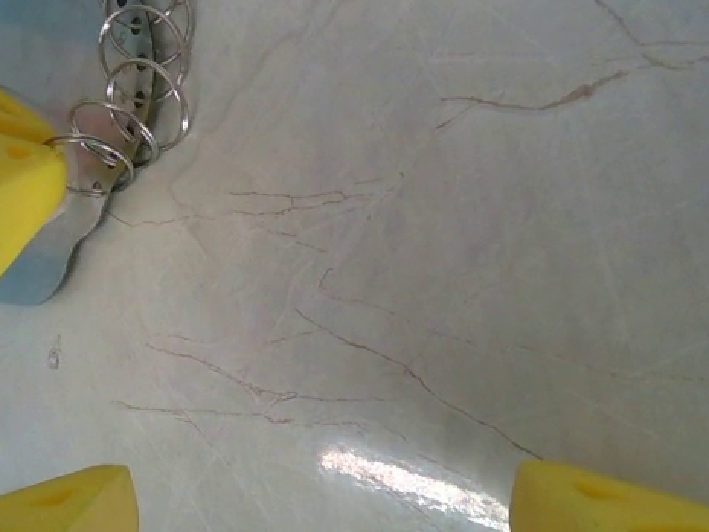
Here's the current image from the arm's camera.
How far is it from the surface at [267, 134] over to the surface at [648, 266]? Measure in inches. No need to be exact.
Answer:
3
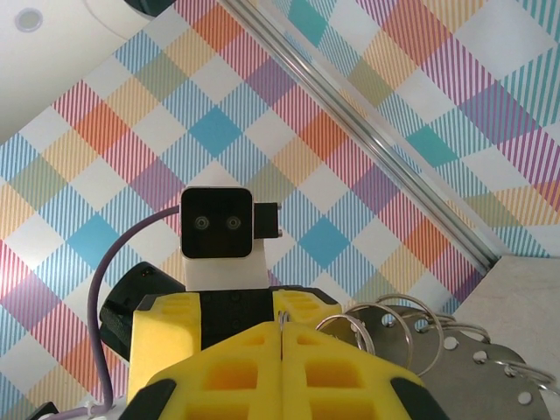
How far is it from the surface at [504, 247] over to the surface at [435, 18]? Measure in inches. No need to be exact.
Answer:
20
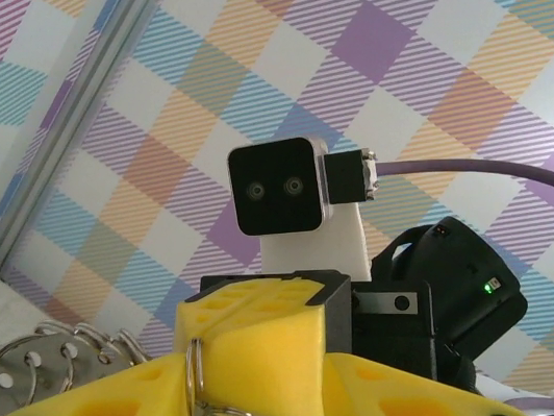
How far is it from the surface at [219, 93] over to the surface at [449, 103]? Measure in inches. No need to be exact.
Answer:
14
